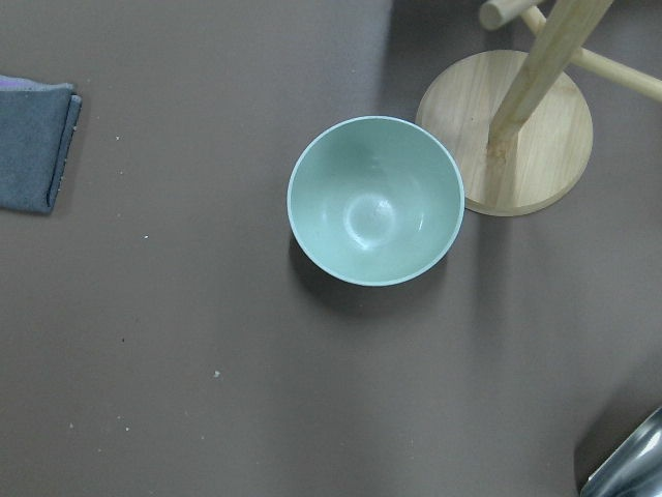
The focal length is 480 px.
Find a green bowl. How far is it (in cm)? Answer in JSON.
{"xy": [375, 192], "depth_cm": 41.1}
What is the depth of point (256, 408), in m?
0.397
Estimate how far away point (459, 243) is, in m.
0.408
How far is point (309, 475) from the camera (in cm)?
38.4
